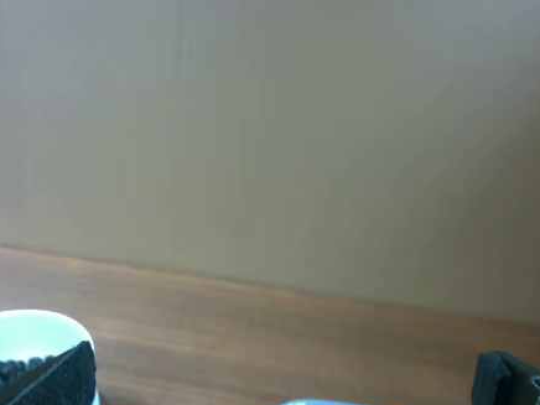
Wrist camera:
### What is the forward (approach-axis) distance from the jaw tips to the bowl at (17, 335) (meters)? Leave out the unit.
0.258

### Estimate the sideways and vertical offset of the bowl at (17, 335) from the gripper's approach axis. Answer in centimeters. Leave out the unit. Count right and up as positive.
(-28.9, -21.1)

